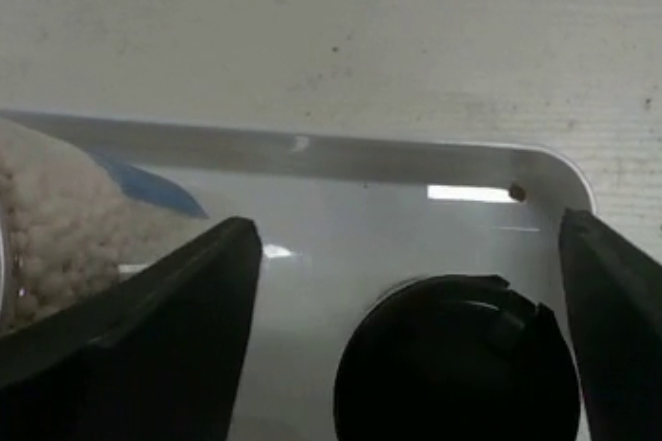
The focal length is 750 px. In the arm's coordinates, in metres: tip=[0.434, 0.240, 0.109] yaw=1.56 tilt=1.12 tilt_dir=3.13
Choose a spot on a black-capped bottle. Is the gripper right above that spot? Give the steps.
Black-capped bottle: pixel (456, 400)
Spot straight below the gripper: (416, 265)
Error right in the image: about 0.008 m
Error up in the image: about -0.031 m
Image right, in the arm's axes = (cos(yaw), sin(yaw)) = (cos(1.56), sin(1.56)) = (0.011, 1.000)
Image up, in the arm's axes = (-sin(yaw), cos(yaw)) = (-1.000, 0.011)
Move = error right * image right + error up * image up = 0.008 * (0.011, 1.000) + (-0.031) * (-1.000, 0.011) = (0.031, 0.008) m
Goal = tip + move = (0.434, 0.240) + (0.031, 0.008) = (0.465, 0.248) m
Length of the move = sqrt(0.031^2 + 0.008^2) = 0.032 m
Lined up (within 0.02 m)? 0.032 >= 0.02, so no
